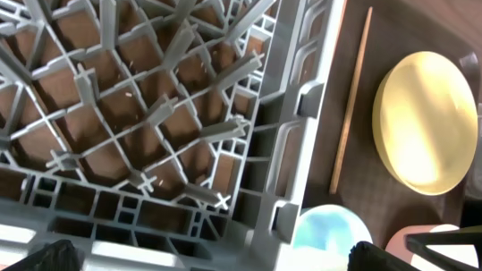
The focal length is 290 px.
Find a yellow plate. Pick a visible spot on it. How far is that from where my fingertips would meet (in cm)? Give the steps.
Where the fingertips would meet: pixel (206, 258), depth ≈ 9.5 cm
Yellow plate: pixel (425, 118), depth ≈ 39.5 cm
Forward = object depth - fingertip depth = 39.5 - 9.5 = 30.0 cm
Right of the fingertips ≈ 29.7 cm
Down from the fingertips ≈ -8.4 cm
Distance = √(forward² + right² + down²) = √(30.0² + 29.7² + (-8.4)²) = 43.0 cm
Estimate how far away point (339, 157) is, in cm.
34.3
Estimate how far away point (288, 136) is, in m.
0.24
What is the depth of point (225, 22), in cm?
28.5
